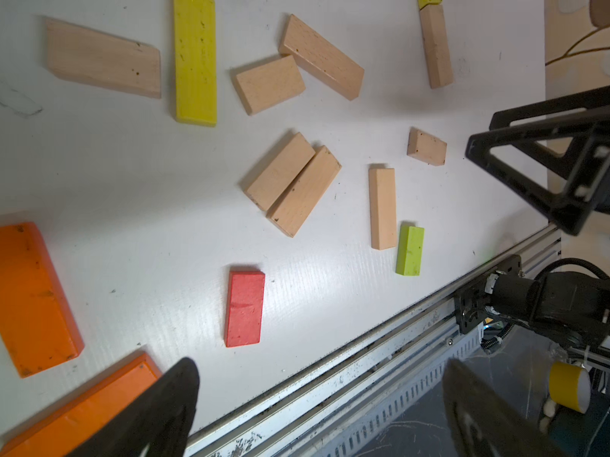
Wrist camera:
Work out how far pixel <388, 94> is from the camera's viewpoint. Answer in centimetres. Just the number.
30

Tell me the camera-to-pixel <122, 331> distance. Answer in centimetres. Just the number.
20

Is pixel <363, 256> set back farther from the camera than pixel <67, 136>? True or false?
True

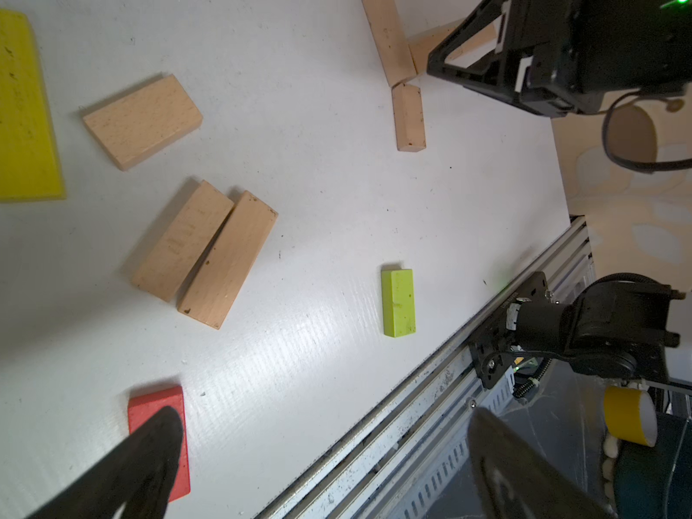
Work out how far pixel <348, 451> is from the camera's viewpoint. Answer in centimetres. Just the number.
25

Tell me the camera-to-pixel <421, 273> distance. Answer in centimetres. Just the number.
32

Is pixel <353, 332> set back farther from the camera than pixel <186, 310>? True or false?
True

